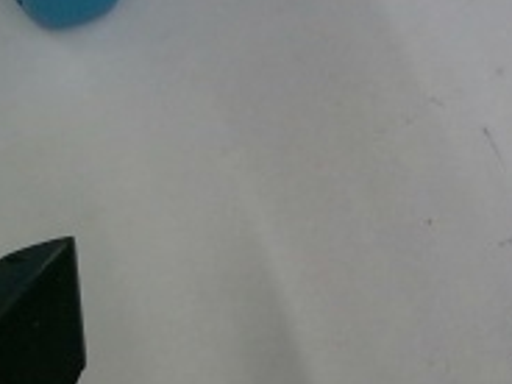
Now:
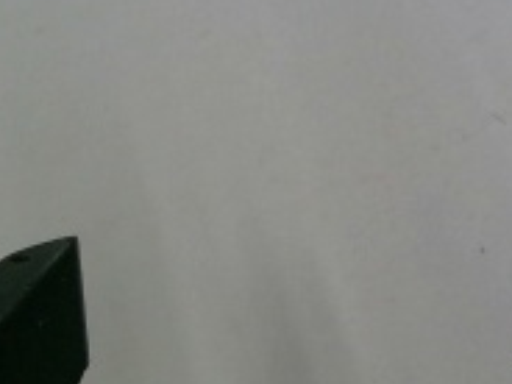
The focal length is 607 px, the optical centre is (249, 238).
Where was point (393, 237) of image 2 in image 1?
[350, 216]
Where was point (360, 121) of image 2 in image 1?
[313, 111]
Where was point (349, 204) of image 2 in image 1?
[308, 188]
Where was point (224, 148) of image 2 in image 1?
[189, 144]
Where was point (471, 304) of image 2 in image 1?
[423, 271]
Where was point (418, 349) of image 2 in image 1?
[379, 314]
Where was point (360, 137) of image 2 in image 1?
[314, 127]
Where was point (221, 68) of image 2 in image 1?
[181, 69]
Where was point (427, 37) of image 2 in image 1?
[369, 32]
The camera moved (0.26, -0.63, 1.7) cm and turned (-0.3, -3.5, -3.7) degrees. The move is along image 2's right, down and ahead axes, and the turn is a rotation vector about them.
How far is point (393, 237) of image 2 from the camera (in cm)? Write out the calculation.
Match in image 1: (350, 216)
Lens distortion: small
Corrected for the turn = (350, 216) rotated by (0.3, 3.5, 3.7) degrees = (390, 220)
Parallax in y = 220 - 237 = -17 px
Pixels from centre = 220 - 238 = -18 px
Depth = (focal length · move down - pixels from centre · move ahead) / parallax = (607 · (-0.63) - (-18) · 1.7) / (-17) = (-382.41 - (-30.6)) / (-17) = -351.81 / (-17) = 20.7 cm
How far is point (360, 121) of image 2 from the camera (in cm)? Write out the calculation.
Match in image 1: (313, 111)
Lens distortion: small
Corrected for the turn = (313, 111) rotated by (0.3, 3.5, 3.7) degrees = (359, 112)
Parallax in y = 112 - 121 = -9 px, too small to triangulate
Depth by eye ≈ 21.7 cm
